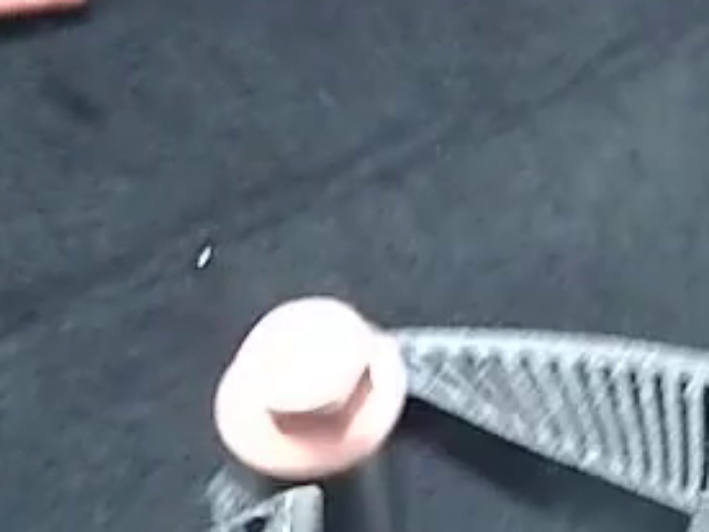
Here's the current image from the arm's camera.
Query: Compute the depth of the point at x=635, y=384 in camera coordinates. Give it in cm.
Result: 15.2 centimeters
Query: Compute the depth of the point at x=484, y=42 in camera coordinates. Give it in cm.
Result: 34.0 centimeters
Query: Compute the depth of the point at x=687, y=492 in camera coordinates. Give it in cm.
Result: 14.0 centimeters
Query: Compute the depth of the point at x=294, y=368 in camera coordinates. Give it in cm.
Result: 13.7 centimeters
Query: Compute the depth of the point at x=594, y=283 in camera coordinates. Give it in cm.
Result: 31.0 centimeters
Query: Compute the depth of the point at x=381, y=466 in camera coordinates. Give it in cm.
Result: 14.2 centimeters
